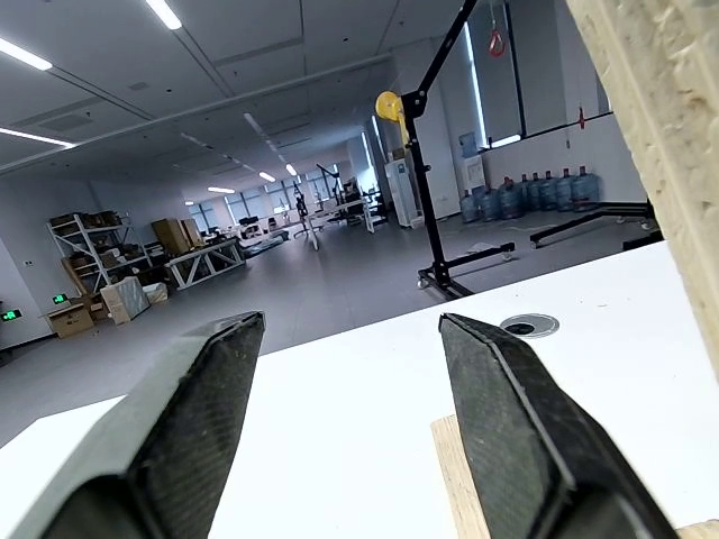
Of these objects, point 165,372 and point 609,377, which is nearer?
point 165,372

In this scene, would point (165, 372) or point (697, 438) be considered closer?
point (165, 372)

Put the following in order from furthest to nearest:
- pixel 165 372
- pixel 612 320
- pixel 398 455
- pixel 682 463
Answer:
1. pixel 612 320
2. pixel 398 455
3. pixel 682 463
4. pixel 165 372

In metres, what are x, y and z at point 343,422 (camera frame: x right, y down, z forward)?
(-0.015, 0.117, 0.311)

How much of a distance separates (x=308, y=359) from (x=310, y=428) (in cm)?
13.9

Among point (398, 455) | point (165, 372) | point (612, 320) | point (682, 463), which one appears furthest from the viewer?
point (612, 320)

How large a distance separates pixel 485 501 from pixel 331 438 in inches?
9.68

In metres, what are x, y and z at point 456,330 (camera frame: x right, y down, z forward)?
(0.025, 0.010, 0.089)

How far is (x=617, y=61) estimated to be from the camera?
8.8 cm

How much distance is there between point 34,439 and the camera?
0.461 m

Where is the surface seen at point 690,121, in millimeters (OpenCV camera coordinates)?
(76, -40, 77)

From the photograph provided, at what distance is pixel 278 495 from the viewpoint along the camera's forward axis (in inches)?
10.04

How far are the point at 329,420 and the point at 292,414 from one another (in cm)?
4.7

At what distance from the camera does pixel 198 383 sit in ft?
0.209

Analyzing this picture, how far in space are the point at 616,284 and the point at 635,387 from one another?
201mm

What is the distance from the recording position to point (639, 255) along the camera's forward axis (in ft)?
1.515

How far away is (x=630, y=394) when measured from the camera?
24.9cm

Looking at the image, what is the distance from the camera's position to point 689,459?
19.2cm

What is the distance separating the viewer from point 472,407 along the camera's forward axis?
7.9 cm

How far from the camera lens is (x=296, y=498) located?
0.248 meters

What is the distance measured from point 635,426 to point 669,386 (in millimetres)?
51

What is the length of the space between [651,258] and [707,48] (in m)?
0.485

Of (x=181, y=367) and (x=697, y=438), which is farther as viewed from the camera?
(x=697, y=438)
